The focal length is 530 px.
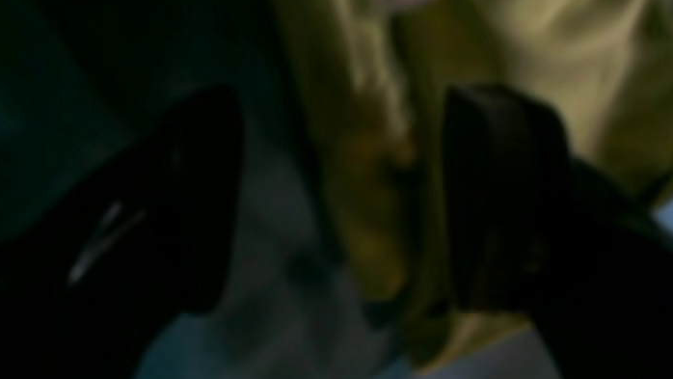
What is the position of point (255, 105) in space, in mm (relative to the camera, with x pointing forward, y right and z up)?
(142, -22, 23)

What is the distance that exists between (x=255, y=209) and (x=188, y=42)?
0.153 ft

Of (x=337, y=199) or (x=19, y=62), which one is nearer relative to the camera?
(x=19, y=62)

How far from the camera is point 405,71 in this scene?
14.1cm

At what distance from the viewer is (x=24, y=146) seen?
113mm

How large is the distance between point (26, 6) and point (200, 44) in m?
0.04

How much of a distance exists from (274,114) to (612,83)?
11.4cm

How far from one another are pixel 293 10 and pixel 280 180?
0.05 metres

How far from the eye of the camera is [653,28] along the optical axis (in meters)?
0.17

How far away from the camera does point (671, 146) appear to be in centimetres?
18.5

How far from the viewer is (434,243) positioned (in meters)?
0.15

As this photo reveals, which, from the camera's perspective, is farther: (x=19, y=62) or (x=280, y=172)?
(x=280, y=172)

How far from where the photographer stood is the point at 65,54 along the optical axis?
0.381ft

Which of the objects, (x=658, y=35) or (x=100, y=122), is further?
(x=658, y=35)

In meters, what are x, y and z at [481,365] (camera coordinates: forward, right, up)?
(0.206, 0.058, -0.070)

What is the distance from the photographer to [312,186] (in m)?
0.15

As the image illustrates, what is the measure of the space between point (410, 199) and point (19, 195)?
0.312 ft

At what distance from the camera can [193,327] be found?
0.447ft

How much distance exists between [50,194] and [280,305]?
0.07 metres

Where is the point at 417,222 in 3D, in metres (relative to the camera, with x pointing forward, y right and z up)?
(0.152, 0.024, -0.009)

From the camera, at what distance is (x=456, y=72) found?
0.14 m
